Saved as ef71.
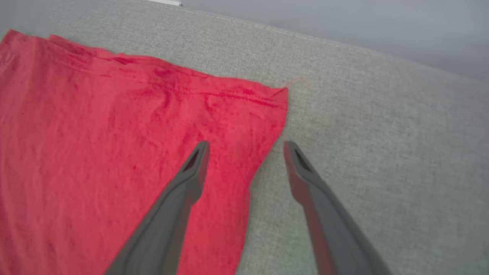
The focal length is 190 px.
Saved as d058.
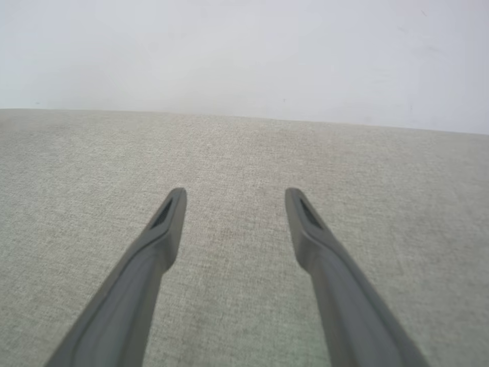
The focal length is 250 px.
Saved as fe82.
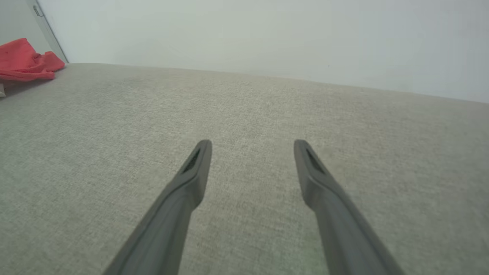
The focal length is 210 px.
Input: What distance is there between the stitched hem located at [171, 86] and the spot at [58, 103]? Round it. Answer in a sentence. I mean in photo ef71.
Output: Taking depth into account, the stitched hem located at [171, 86] and the spot at [58, 103] are 12 centimeters apart.
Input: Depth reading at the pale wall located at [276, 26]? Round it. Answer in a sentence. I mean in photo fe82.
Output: Measured from the camera, the pale wall located at [276, 26] is 45 centimeters away.
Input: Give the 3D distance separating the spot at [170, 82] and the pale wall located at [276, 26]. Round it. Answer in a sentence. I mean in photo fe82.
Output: The Euclidean distance from the spot at [170, 82] to the pale wall located at [276, 26] measures 28 centimeters.
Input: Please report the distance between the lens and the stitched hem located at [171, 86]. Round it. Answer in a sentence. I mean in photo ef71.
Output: The estimated depth of the stitched hem located at [171, 86] from the camera is 17 centimeters.
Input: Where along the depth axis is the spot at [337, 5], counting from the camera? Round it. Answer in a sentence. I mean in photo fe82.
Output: The image puts the spot at [337, 5] at a depth of 38 centimeters.
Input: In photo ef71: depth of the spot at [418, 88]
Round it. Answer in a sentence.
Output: The spot at [418, 88] has a depth from the camera of 16 centimeters.
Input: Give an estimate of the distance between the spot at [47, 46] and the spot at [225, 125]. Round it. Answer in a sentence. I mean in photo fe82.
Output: As the crow flies, the spot at [47, 46] to the spot at [225, 125] is 93 centimeters.
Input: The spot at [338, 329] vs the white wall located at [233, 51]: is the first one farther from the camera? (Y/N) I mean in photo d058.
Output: N.
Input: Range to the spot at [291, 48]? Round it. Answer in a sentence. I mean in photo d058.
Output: The spot at [291, 48] has a depth from the camera of 45 centimeters.
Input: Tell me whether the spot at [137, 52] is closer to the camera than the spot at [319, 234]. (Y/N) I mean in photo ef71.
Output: N.
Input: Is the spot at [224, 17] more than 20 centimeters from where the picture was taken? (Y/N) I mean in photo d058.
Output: Y.
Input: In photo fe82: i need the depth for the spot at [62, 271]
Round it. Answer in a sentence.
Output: In camera coordinates, the spot at [62, 271] has a depth of 11 centimeters.
